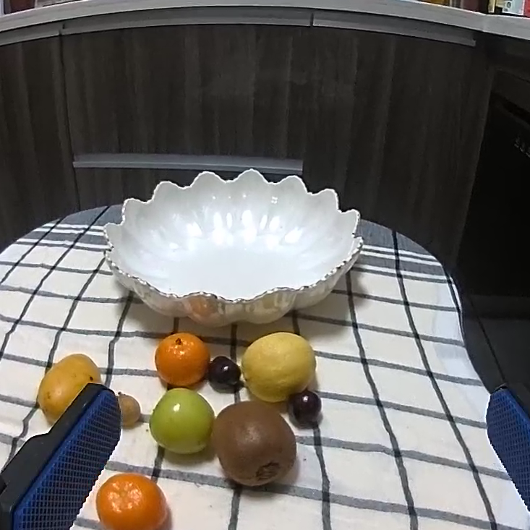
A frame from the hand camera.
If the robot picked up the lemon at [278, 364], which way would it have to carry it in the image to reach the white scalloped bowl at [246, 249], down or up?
Up
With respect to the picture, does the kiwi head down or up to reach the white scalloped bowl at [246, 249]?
Up
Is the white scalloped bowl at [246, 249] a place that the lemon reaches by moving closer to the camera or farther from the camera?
Farther
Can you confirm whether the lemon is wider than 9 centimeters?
No
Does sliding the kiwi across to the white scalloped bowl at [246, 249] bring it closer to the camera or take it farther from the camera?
Farther
